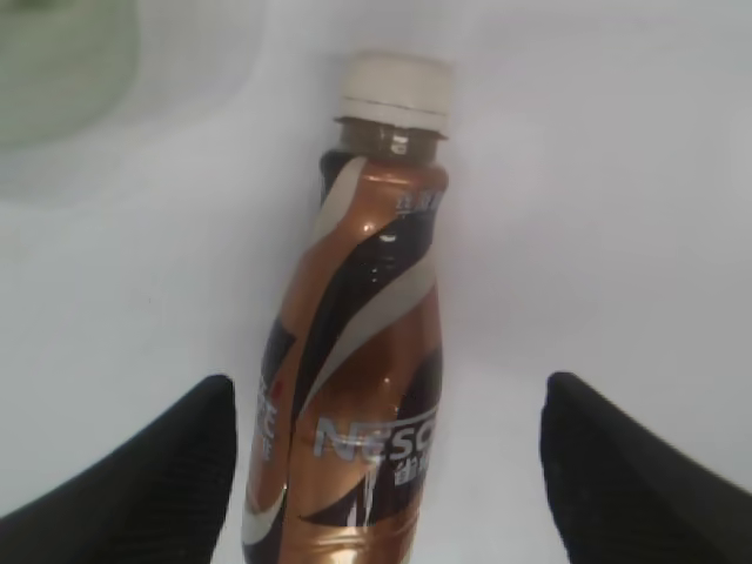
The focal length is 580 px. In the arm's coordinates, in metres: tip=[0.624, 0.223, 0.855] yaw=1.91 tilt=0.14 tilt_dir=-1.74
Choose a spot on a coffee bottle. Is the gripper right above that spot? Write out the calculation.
Coffee bottle: pixel (358, 341)
Where the gripper would land: (404, 335)
Error right in the image ~ -0.012 m
Error up in the image ~ -0.001 m
Image right, in the arm's axes = (cos(yaw), sin(yaw)) = (cos(1.91), sin(1.91)) = (-0.333, 0.943)
Image up, in the arm's axes = (-sin(yaw), cos(yaw)) = (-0.943, -0.333)
Move = error right * image right + error up * image up = -0.012 * (-0.333, 0.943) + (-0.001) * (-0.943, -0.333) = (0.005, -0.011) m
Target = tip + move = (0.624, 0.223) + (0.005, -0.011) = (0.629, 0.212) m
Length of the move = sqrt(0.005**2 + (-0.011)**2) = 0.012 m
Lined up (within 0.02 m)? 0.012 < 0.02, so yes
